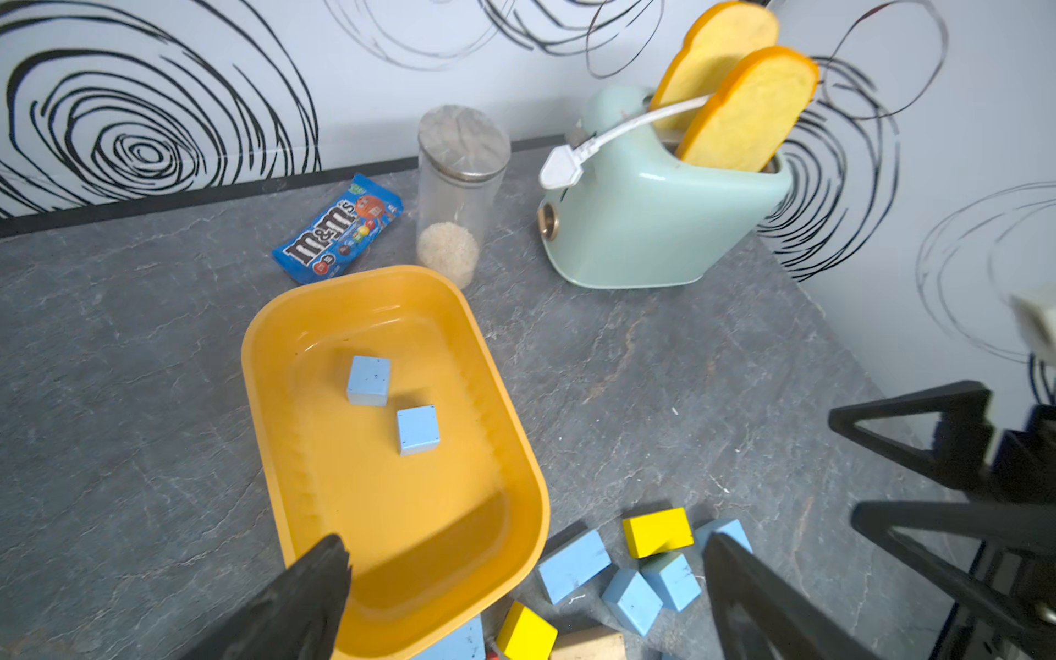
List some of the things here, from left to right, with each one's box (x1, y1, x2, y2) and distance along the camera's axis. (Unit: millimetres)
1. yellow plastic tray: [242, 266, 549, 660], 292 mm
2. blue candy packet: [272, 174, 403, 284], 372 mm
3. blue block: [346, 356, 391, 407], 296 mm
4. blue block: [397, 405, 440, 456], 294 mm
5. clear jar: [416, 105, 510, 288], 265 mm
6. blue block: [538, 530, 611, 604], 301 mm
7. light green toaster: [538, 86, 792, 289], 337 mm
8. blue block: [602, 569, 662, 637], 290 mm
9. yellow block: [623, 508, 694, 559], 332 mm
10. blue block: [641, 551, 702, 612], 308 mm
11. toy bread slice: [650, 2, 779, 130], 308 mm
12. toy bread slice: [676, 46, 819, 172], 316 mm

